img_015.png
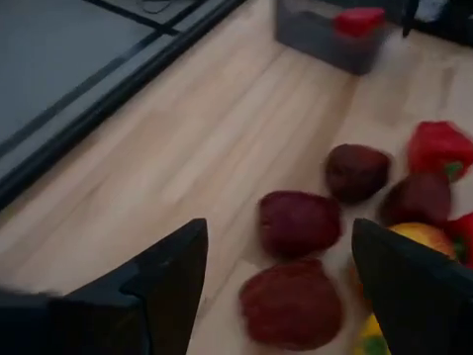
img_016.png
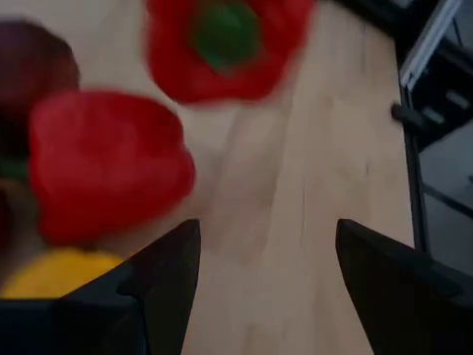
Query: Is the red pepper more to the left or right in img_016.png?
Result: left
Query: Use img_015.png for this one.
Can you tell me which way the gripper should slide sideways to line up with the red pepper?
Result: right
